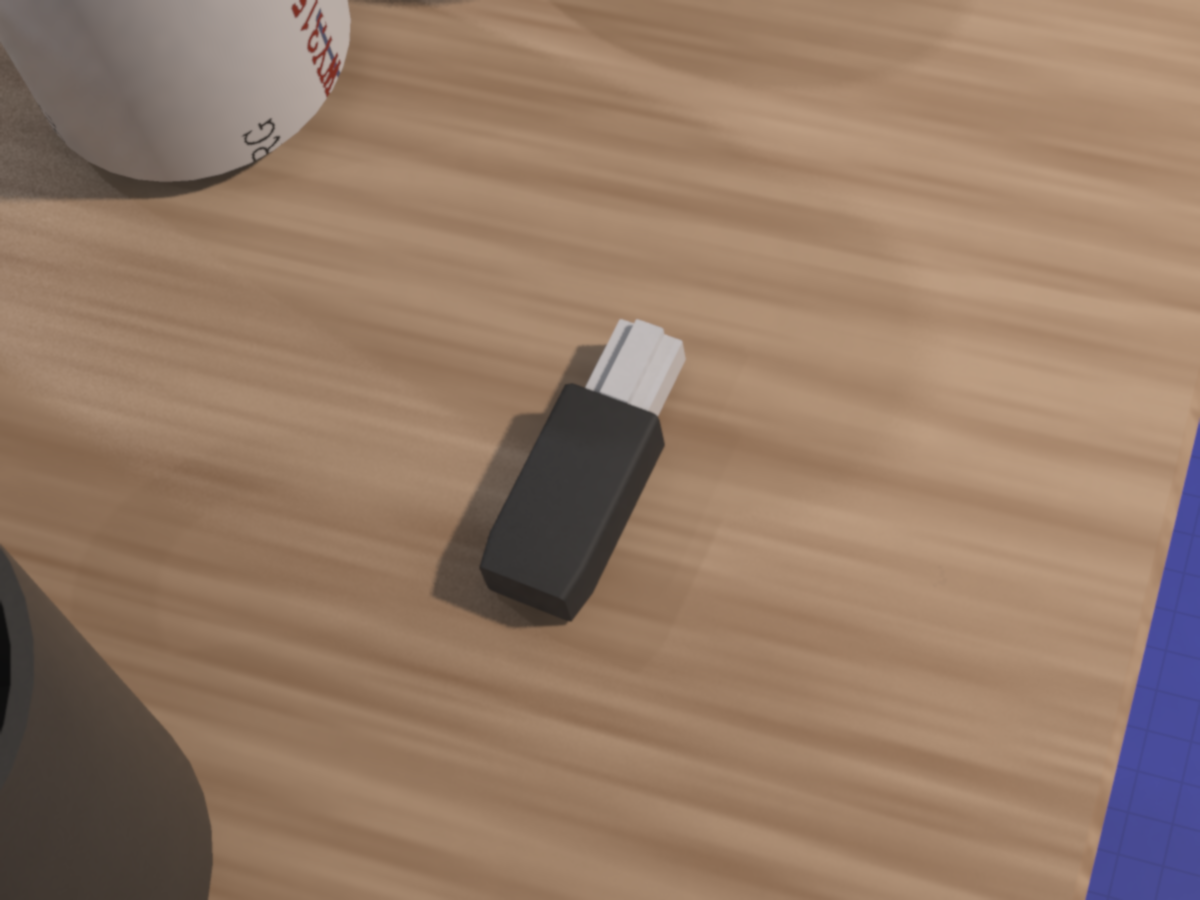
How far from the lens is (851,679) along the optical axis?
0.380 meters

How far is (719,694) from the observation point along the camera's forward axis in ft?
1.251

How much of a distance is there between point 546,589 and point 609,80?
105 millimetres

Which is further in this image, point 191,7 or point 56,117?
point 56,117

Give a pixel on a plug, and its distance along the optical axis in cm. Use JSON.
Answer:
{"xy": [584, 476], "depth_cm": 38.7}

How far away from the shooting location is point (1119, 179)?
41.2 centimetres

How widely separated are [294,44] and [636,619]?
11.7cm

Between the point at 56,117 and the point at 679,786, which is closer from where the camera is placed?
the point at 679,786

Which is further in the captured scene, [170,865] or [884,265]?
[884,265]

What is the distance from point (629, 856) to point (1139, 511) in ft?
0.328

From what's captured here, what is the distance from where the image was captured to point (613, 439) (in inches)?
15.34

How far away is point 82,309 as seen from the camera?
16.78 inches

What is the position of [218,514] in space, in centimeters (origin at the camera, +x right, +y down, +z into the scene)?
(-6.5, 1.1, 40.6)

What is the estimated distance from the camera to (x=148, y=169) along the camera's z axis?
16.75 inches

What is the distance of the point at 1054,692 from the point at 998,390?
0.176ft

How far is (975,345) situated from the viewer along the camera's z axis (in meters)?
0.402

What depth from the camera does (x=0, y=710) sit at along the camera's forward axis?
0.391 m

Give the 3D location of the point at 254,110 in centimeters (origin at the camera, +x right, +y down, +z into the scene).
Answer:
(-6.1, -6.0, 41.7)
